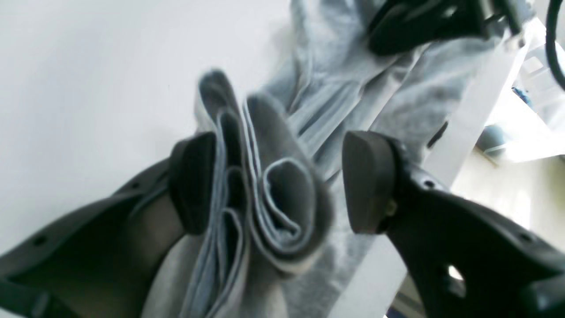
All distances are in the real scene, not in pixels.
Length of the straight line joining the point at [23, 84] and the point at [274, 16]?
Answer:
23.7 centimeters
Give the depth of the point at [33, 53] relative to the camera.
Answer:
21.3 centimeters
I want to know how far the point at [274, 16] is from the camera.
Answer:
24.6 centimeters
